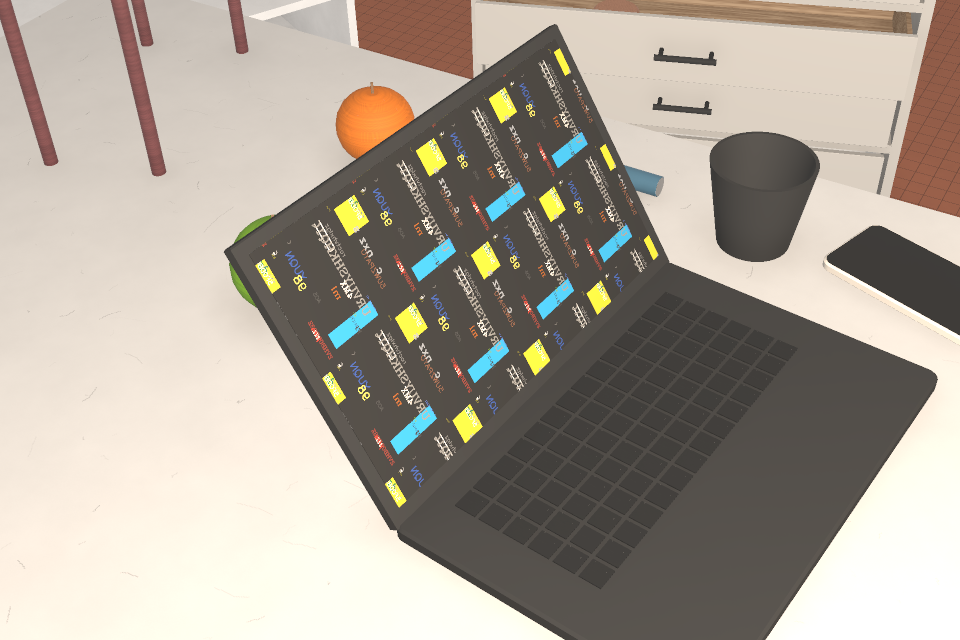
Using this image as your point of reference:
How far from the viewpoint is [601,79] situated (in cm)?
224.5

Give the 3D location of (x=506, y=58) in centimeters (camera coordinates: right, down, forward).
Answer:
(1.9, -18.7, 88.0)

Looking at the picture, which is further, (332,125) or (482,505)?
(332,125)

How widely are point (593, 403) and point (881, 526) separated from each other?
20.4cm

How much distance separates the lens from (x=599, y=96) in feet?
7.445

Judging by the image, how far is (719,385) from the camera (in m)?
0.868

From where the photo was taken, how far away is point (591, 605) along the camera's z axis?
731 mm

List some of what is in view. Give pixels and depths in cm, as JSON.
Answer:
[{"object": "cup", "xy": [754, 211], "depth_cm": 95.0}]

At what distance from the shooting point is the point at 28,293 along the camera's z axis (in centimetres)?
98.5

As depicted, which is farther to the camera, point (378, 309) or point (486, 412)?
point (486, 412)

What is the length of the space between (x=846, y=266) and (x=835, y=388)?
0.480ft

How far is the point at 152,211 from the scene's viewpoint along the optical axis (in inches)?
41.95

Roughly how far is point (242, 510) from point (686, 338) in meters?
0.342

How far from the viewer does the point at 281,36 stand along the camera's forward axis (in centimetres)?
129.9

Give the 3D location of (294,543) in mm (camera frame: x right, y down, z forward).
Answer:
(-118, 143, 787)

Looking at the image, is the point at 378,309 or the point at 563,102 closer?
the point at 378,309

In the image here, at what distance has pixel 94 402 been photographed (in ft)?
2.915

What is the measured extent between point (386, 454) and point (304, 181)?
39.1cm
